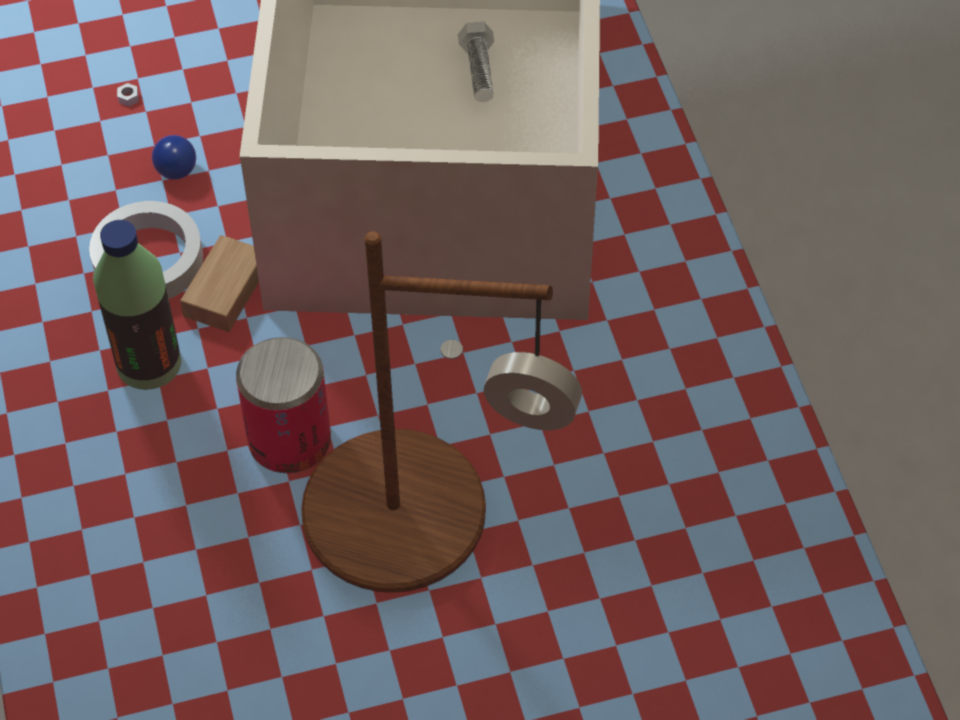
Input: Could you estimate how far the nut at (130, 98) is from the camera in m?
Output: 2.06 metres
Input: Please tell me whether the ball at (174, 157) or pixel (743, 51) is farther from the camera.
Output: pixel (743, 51)
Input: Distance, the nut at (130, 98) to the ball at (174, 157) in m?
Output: 0.12 metres
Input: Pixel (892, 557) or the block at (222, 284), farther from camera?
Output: pixel (892, 557)
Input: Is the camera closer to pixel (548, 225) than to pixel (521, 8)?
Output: yep
